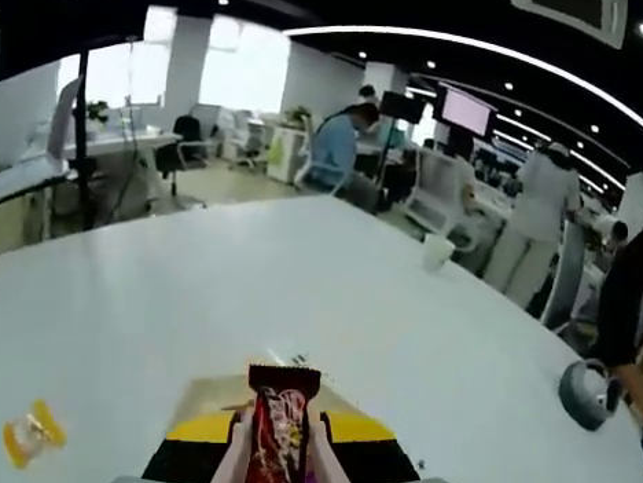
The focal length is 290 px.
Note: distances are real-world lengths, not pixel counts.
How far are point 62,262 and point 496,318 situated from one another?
883mm

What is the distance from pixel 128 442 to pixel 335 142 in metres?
2.173

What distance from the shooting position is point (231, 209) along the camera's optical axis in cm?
71.7

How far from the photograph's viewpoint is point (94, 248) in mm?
426

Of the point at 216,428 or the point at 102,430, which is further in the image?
the point at 102,430

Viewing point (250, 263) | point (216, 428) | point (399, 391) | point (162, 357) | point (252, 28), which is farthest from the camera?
point (252, 28)

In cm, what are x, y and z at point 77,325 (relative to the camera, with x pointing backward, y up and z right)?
(-26.9, -10.2, -31.7)

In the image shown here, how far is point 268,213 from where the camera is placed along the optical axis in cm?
74.3

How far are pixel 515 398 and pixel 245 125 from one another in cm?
437.8

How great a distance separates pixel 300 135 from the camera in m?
3.557

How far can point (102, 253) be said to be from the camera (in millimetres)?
420

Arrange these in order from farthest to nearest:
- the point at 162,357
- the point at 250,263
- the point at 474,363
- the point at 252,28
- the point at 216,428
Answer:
the point at 252,28
the point at 250,263
the point at 474,363
the point at 162,357
the point at 216,428

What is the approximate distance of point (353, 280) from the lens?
540 millimetres

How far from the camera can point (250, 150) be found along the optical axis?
415.4 centimetres

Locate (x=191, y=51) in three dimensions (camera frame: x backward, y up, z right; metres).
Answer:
(-3.647, 3.189, -1.935)

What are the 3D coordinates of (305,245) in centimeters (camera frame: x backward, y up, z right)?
(-62.2, -0.9, -3.4)

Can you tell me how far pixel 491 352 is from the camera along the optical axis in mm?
433

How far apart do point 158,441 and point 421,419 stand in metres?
0.293

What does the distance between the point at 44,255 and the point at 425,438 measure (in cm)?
68.8

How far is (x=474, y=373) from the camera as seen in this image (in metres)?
0.379

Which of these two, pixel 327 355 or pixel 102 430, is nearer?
pixel 102 430

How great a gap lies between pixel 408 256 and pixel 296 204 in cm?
36.0

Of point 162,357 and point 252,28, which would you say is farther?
point 252,28
